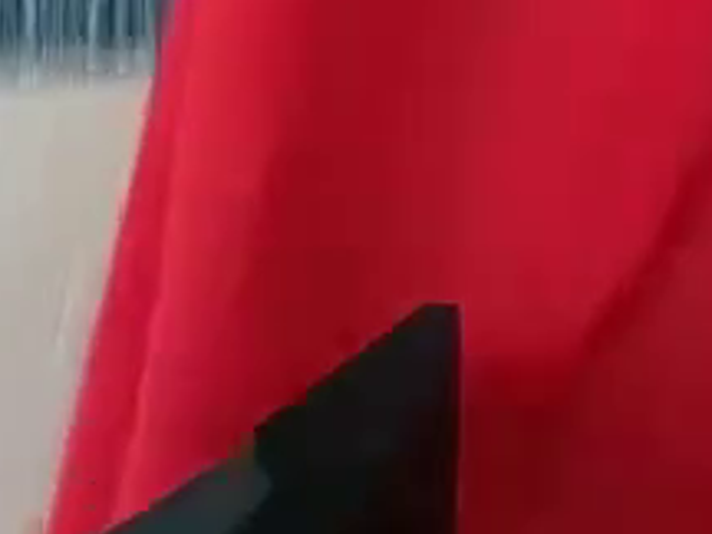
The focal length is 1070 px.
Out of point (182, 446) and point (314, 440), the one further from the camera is point (182, 446).
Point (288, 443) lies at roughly eight centimetres from the camera.
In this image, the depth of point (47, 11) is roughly fourteen centimetres.
